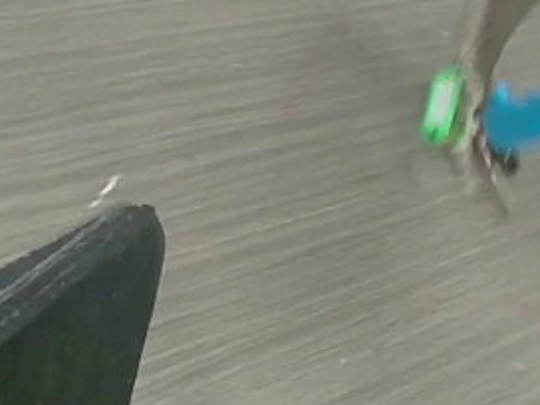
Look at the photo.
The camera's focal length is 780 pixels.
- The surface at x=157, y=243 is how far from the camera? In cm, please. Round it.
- 16 cm.
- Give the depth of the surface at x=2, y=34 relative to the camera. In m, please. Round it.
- 0.44 m.
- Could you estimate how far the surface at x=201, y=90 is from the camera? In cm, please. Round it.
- 45 cm.
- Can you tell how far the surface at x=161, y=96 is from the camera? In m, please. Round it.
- 0.44 m.
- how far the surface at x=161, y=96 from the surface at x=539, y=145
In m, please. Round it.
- 0.24 m.
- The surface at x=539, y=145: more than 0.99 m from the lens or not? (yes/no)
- No.
